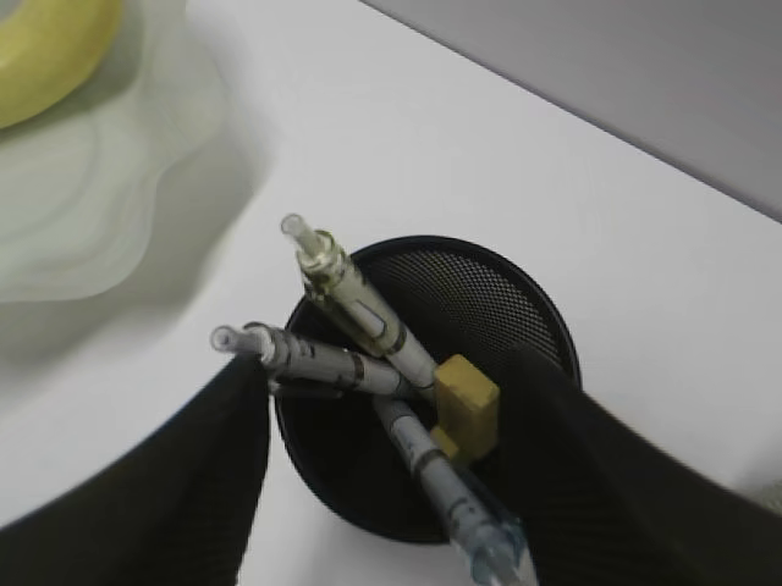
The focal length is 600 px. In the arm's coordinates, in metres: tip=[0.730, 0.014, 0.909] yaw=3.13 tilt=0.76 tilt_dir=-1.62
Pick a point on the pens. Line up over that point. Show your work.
Pens: at (353, 304)
Going straight down, the gripper lands at: (377, 422)
Gap right in the picture ≈ -0.007 m
Gap up in the picture ≈ 0.028 m
Picture right, in the arm's axes = (cos(yaw), sin(yaw)) = (cos(3.13), sin(3.13)) = (-1.000, 0.012)
Picture up, in the arm's axes = (-sin(yaw), cos(yaw)) = (-0.012, -1.000)
Move = gap right × picture right + gap up × picture up = -0.007 × (-1.000, 0.012) + 0.028 × (-0.012, -1.000) = (0.007, -0.028) m
Target = tip + move = (0.730, 0.014) + (0.007, -0.028) = (0.737, -0.014) m
Length of the move = √(0.007² + (-0.028)²) = 0.029 m
Already lined up (within 0.02 m)? 0.029 ≥ 0.02, so no
